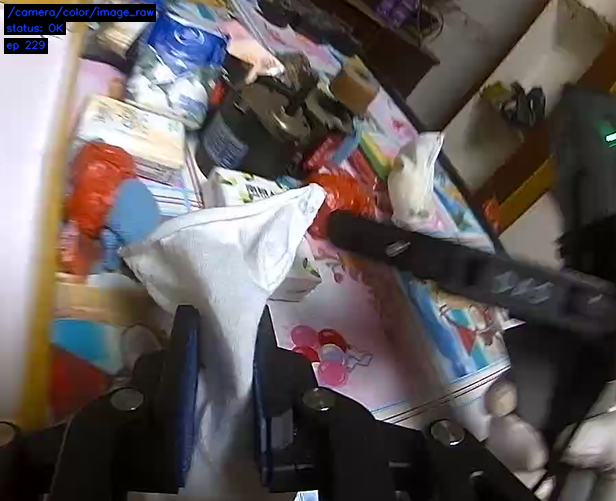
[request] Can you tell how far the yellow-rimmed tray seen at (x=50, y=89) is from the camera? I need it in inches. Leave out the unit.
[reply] 8.5
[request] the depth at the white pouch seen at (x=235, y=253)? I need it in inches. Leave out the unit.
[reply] 4.6
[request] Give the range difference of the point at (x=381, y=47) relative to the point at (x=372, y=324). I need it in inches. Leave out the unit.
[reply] 50.2
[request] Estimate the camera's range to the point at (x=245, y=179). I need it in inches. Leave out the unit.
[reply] 9.5
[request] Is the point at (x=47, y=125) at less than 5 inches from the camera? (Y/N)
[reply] N
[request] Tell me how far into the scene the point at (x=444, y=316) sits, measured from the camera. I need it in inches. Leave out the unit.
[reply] 13.3
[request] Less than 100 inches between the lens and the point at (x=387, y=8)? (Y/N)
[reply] Y
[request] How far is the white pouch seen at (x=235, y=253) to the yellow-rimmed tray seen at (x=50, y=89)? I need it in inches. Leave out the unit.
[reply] 7.8
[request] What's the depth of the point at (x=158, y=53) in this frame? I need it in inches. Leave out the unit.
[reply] 9.5
